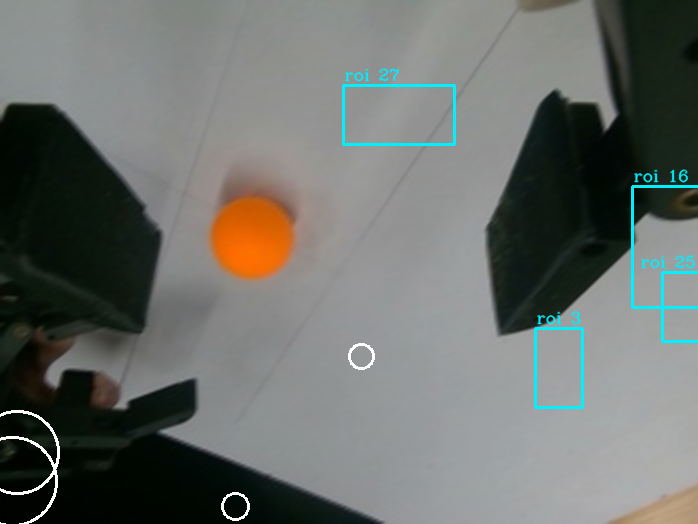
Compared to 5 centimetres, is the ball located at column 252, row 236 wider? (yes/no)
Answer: no
